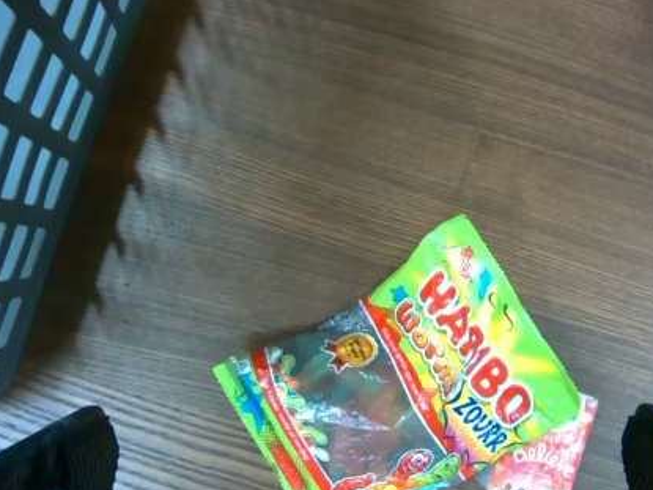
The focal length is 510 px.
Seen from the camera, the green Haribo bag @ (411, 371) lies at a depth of 11 inches.
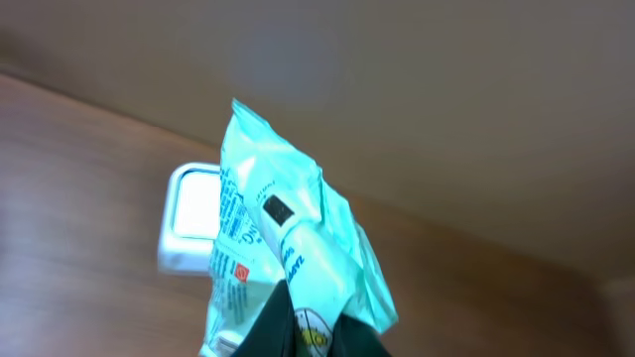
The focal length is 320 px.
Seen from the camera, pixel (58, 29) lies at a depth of 15 inches.
